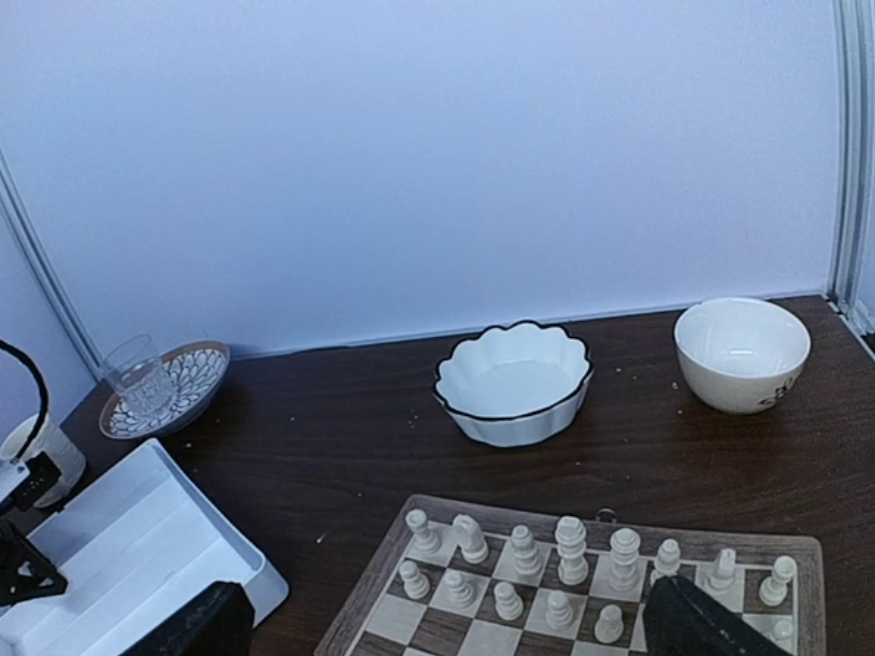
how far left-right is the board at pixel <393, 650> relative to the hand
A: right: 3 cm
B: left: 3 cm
B
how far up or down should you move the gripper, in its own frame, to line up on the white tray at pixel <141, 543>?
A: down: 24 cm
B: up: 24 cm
A
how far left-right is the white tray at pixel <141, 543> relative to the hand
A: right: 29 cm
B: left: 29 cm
B
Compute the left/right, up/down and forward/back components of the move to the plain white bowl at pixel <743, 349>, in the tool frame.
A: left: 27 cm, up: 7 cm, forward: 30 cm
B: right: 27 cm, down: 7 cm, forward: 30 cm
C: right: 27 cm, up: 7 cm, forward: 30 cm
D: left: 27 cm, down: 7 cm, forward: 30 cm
B
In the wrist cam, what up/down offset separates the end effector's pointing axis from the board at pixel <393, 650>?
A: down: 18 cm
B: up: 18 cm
A
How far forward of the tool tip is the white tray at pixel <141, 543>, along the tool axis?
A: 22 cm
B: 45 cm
A
